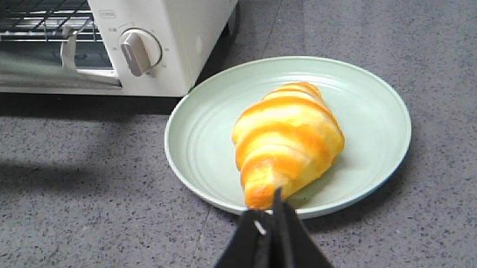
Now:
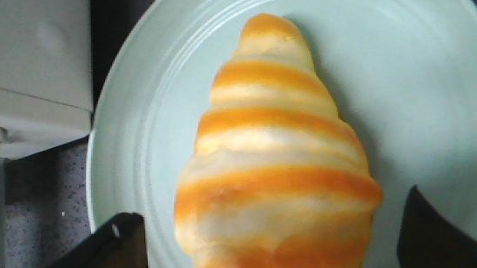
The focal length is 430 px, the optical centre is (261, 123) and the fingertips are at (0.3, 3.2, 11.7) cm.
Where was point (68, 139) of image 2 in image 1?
[176, 94]
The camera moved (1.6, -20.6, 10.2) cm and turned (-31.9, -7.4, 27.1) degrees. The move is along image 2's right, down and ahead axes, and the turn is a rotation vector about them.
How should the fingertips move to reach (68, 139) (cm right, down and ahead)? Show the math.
Match in image 1: (176, 94)
Lens distortion: small
Corrected for the turn = (176, 94) rotated by (31.9, 7.4, -27.1) degrees = (154, -131)
Parallax in y = -131 - 139 = -270 px
Pixels from centre = -131 - 123 = -254 px
Depth = (focal length * move down - pixels from centre * move ahead) / parallax = (430 * (-20.6) - (-254) * 10.2) / (-270) = (-8858 - (-2590.8)) / (-270) = -6267.2 / (-270) = 23.2 cm
Right of the camera = (x - centre x) * depth / focal length = (68 - 261) * 23.2 / 430 = -10.4 cm
Down from the camera = (y - centre y) * depth / focal length = (139 - 123) * 23.2 / 430 = 0.9 cm
From the fingertips = (right, down, depth) - fingertips = (-10.4, 0.9, 23.2) - (0.3, 3.2, 11.7) = (-10.7, -2.3, 11.5) cm
Would closing now pinch that exact spot? no
